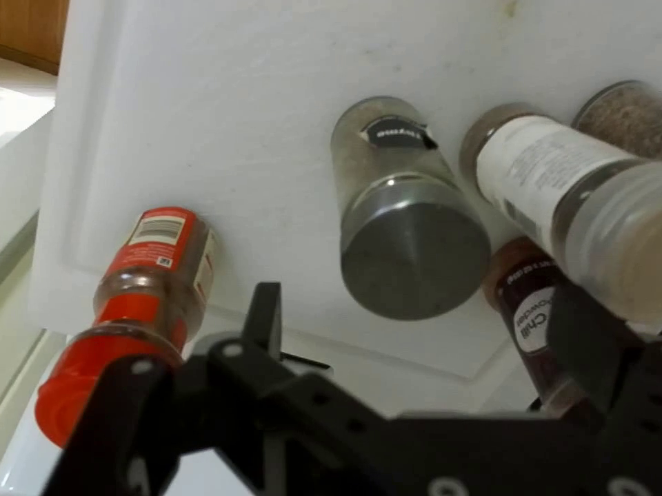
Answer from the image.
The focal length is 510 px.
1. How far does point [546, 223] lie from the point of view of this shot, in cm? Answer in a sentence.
From where the picture was taken, point [546, 223] is about 16.1 centimetres away.
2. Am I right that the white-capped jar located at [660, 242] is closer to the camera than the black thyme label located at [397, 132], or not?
yes
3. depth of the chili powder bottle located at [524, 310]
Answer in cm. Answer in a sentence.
Relative to the camera, the chili powder bottle located at [524, 310] sits at a depth of 23.4 centimetres.
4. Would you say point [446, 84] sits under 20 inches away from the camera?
yes
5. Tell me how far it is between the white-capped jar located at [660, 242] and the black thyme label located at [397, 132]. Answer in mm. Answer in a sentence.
In the real scene, the white-capped jar located at [660, 242] and the black thyme label located at [397, 132] are separated by 87 millimetres, point to point.
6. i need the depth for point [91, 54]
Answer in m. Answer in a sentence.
In this image, the depth of point [91, 54] is roughly 0.204 metres.
